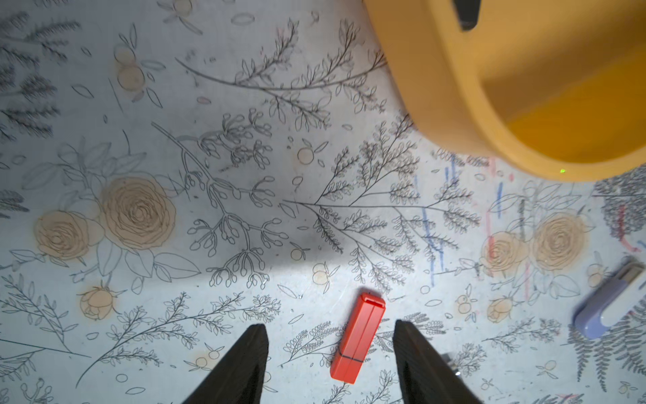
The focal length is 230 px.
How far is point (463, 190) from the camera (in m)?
0.140
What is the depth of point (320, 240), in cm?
13.7
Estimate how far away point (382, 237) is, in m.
0.140
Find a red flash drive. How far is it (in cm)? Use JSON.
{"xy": [356, 339], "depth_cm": 14.3}
